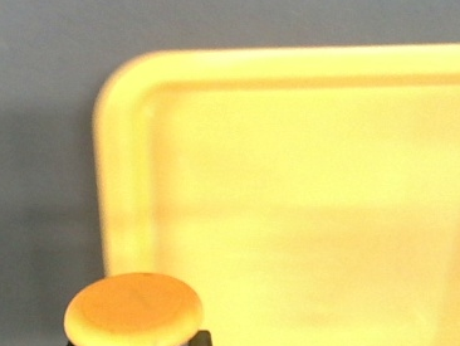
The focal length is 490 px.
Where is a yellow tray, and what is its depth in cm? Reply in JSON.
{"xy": [353, 203], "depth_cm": 28.7}
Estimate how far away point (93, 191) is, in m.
0.29
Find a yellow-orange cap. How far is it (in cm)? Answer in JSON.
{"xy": [130, 316], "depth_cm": 13.3}
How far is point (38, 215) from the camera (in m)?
0.29
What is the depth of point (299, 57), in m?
0.23
